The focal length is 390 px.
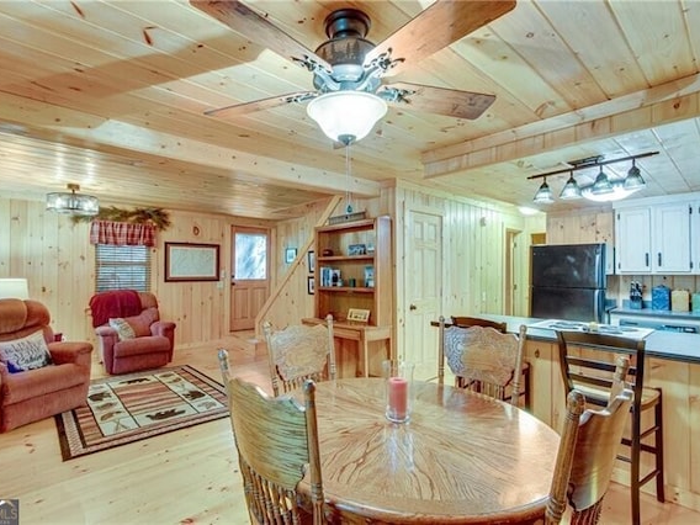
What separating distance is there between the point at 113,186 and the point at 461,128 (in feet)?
13.2

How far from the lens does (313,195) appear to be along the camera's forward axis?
17.4 feet

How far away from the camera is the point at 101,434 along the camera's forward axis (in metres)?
3.01

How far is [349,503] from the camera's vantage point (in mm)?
1007

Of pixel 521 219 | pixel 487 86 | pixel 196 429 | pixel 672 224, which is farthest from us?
pixel 521 219

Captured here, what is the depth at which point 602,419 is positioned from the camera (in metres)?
0.88

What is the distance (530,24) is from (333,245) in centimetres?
335

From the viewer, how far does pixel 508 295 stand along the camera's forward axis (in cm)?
625

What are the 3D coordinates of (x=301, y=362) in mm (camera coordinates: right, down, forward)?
(-286, 582, 2227)

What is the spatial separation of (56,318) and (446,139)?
18.5 ft

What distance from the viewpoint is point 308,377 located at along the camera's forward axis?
2285mm

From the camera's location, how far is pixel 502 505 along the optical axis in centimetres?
100

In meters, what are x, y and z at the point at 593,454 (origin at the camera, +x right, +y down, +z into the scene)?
(0.55, 0.43, 0.89)

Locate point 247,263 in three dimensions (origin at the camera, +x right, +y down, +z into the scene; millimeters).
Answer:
(-1992, 12, 7358)

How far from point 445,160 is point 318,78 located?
6.43 ft

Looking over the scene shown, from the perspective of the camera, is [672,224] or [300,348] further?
[672,224]

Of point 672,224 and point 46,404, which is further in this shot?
point 672,224

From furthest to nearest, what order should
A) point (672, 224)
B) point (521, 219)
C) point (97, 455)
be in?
point (521, 219), point (672, 224), point (97, 455)

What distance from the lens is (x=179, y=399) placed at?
12.6 ft

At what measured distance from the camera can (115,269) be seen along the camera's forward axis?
574cm

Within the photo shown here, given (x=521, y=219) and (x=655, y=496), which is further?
(x=521, y=219)

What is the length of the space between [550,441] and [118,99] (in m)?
2.68

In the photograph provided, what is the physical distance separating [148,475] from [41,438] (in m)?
1.21
